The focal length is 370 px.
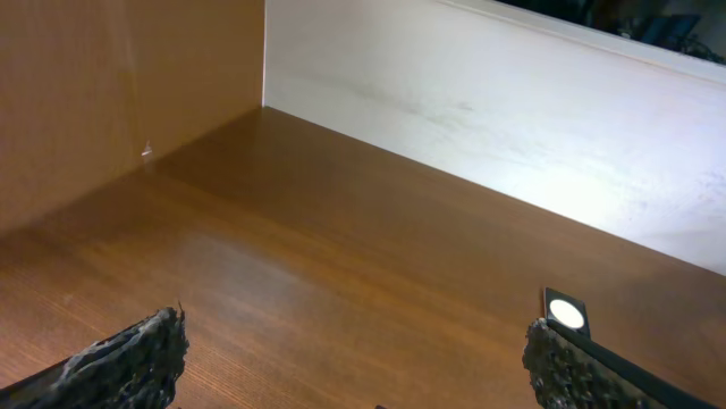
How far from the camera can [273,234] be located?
61.1 cm

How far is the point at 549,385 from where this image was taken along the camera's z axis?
9.0cm

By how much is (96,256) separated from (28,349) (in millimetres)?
139

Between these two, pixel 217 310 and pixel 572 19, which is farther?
pixel 572 19

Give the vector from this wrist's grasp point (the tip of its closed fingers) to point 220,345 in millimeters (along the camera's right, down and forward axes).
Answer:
(-170, 133, 341)

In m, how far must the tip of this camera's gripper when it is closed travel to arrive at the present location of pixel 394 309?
0.465

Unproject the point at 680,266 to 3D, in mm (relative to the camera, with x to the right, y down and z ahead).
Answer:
(723, 138, 833)

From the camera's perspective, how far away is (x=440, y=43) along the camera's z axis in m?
0.795

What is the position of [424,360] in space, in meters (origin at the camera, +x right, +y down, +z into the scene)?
(0.080, 0.204, 0.485)

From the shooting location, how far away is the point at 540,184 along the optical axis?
878mm

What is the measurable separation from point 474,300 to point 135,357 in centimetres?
58.0

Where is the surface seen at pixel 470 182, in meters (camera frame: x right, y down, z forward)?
(0.265, -0.059, 0.923)

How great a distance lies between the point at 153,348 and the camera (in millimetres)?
81

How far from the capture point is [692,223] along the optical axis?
0.813 meters

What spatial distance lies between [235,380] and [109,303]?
18.6cm

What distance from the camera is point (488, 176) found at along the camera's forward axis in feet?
2.985

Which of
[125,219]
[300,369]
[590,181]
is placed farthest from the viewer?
[590,181]

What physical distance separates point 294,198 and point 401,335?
0.330 metres

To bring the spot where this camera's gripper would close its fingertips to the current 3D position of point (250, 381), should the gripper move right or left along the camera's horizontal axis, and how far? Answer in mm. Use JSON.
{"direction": "left", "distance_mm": 127}

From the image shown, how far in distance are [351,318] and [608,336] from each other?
43.3cm

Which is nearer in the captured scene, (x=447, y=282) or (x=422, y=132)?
(x=447, y=282)

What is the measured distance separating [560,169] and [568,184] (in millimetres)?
43

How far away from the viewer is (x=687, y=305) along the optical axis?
72.0 centimetres

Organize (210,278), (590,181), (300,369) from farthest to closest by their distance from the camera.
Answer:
(590,181)
(210,278)
(300,369)

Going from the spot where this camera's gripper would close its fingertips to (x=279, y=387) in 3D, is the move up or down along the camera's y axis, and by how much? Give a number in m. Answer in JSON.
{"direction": "down", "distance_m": 0.171}

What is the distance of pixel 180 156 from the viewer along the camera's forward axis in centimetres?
72.5

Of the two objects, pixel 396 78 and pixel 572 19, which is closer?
pixel 572 19
